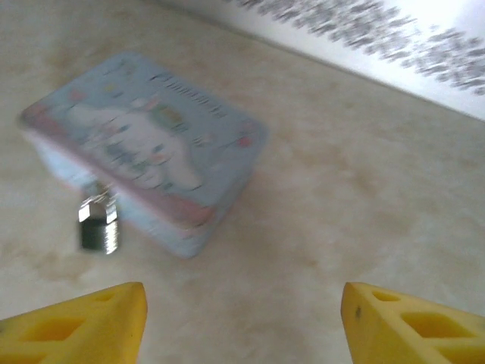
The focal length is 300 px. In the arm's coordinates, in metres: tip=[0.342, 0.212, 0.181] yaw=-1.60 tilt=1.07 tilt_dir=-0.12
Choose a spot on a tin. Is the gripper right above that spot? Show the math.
Tin: pixel (152, 162)
Where the gripper would land: (207, 355)
Error right in the image ≈ -0.056 m
Error up in the image ≈ 0.123 m
Image right, in the arm's axes = (cos(yaw), sin(yaw)) = (cos(-1.60), sin(-1.60)) = (-0.029, -1.000)
Image up, in the arm's axes = (-sin(yaw), cos(yaw)) = (1.000, -0.029)
Move = error right · image right + error up · image up = -0.056 · (-0.029, -1.000) + 0.123 · (1.000, -0.029) = (0.125, 0.052) m
Target = tip + move = (0.342, 0.212) + (0.125, 0.052) = (0.467, 0.264) m
Length of the move = √(0.125² + 0.052²) = 0.135 m
Lined up (within 0.02 m)? 0.135 ≥ 0.02, so no
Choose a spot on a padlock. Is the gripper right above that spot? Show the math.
Padlock: pixel (99, 223)
Where the gripper would land: (207, 355)
Error right in the image ≈ -0.097 m
Error up in the image ≈ 0.091 m
Image right, in the arm's axes = (cos(yaw), sin(yaw)) = (cos(-1.60), sin(-1.60)) = (-0.029, -1.000)
Image up, in the arm's axes = (-sin(yaw), cos(yaw)) = (1.000, -0.029)
Move = error right · image right + error up · image up = -0.097 · (-0.029, -1.000) + 0.091 · (1.000, -0.029) = (0.094, 0.094) m
Target = tip + move = (0.342, 0.212) + (0.094, 0.094) = (0.436, 0.306) m
Length of the move = √(0.094² + 0.094²) = 0.133 m
Lined up (within 0.02 m)? 0.133 ≥ 0.02, so no
